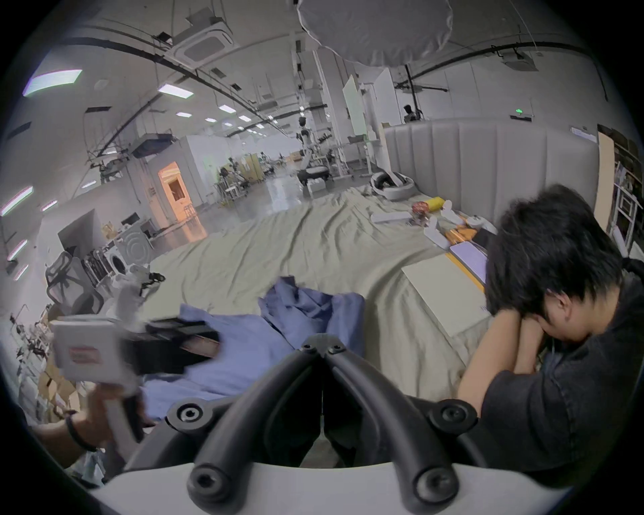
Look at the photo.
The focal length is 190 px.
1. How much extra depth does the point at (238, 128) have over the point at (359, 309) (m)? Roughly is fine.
5.6 m
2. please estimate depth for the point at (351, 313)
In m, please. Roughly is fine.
0.4 m
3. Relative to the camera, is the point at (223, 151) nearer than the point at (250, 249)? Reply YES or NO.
NO
